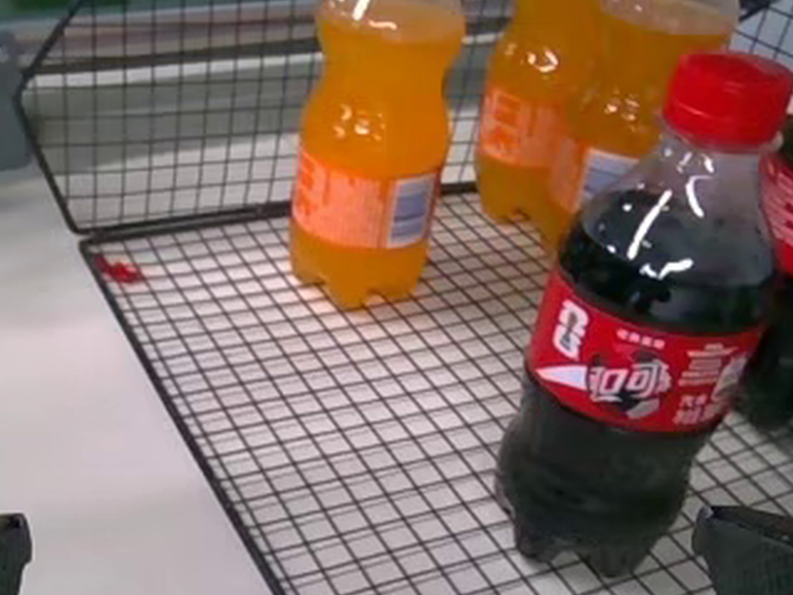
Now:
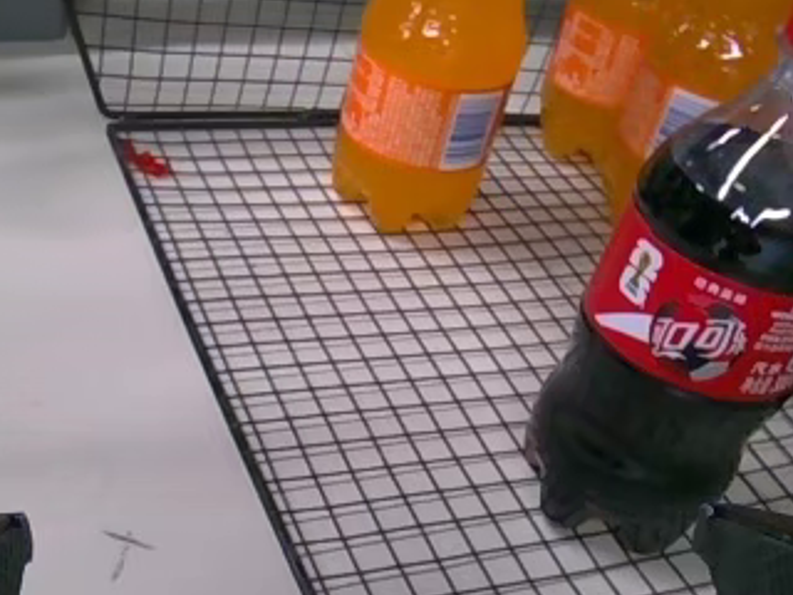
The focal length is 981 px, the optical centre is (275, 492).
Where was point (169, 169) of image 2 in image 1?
[140, 275]
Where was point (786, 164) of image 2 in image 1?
[680, 225]
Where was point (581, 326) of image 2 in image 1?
[527, 379]
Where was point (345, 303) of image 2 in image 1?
[316, 380]
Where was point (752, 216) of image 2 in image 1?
[658, 271]
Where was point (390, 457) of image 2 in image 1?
[373, 517]
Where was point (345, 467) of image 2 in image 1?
[333, 531]
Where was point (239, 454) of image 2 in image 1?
[234, 531]
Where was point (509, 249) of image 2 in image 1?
[461, 310]
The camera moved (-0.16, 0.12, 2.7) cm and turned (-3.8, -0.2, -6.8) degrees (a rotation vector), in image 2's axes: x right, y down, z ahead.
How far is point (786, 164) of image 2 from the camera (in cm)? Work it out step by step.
In image 1: (680, 225)
Lens distortion: small
With the camera's turn undone = (680, 225) rotated by (3.8, 0.2, 6.8) degrees = (725, 205)
Shift in x = 725 − 786 = -61 px
Pixels from centre = 725 − 275 = 450 px
Depth = (focal length × move right − pixels from centre × move ahead) / shift = (981 × (-0.16) − 450 × 2.7) / (-61) = (-156.96 − 1215) / (-61) = -1371.96 / (-61) = 22.5 cm
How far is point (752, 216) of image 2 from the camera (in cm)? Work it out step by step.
In image 1: (658, 271)
Lens distortion: small
With the camera's turn undone = (658, 271) rotated by (3.8, 0.2, 6.8) degrees = (696, 250)
Shift in x = 696 − 752 = -56 px
Pixels from centre = 696 − 275 = 421 px
Depth = (focal length × move right − pixels from centre × move ahead) / shift = (981 × (-0.16) − 421 × 2.7) / (-56) = (-156.96 − 1136.7) / (-56) = -1293.66 / (-56) = 23.1 cm
